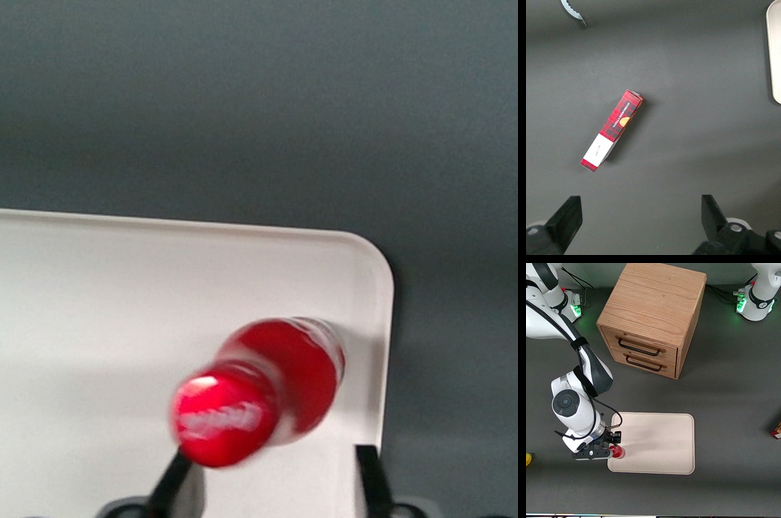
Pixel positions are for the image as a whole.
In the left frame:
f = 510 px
Operator: For the fingers to point straight at the coke bottle at (x=259, y=393), how much horizontal and vertical travel is needed (centimeters)? Use a full sentence.
Robot: To center the coke bottle at (x=259, y=393) on the tool axis, the gripper moves 0.1 cm to the left and 3.1 cm up.
Operator: How far do the arm's fingertips sit from the tray at (x=35, y=334) (centimeters)? Tell me briefly.
Robot: Distance from the fingertips to the tray at (x=35, y=334): 24.2 cm.
